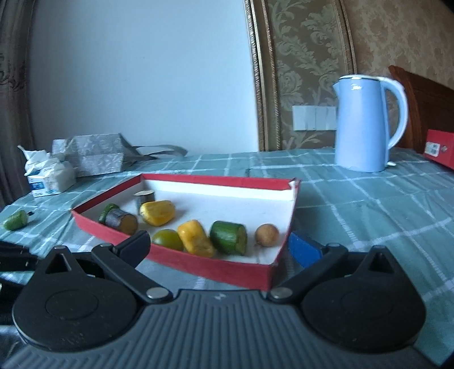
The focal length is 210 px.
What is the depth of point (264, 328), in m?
0.042
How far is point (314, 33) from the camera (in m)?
0.583
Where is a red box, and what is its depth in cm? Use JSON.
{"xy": [251, 203], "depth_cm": 32.8}
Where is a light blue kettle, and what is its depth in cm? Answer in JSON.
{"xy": [363, 141], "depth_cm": 40.9}
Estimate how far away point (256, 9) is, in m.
0.567
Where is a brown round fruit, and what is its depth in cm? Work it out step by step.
Location: (267, 233)
Endpoints: (254, 235), (279, 235)
Size in pixels = 279 - 254 = 25 px
Real size ≈ 2.7 cm
Distance from the camera = focal length × real size / size in pixels = 210 × 2.7 / 25 = 22.7 cm
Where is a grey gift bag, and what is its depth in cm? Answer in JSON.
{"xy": [92, 154], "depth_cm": 56.6}
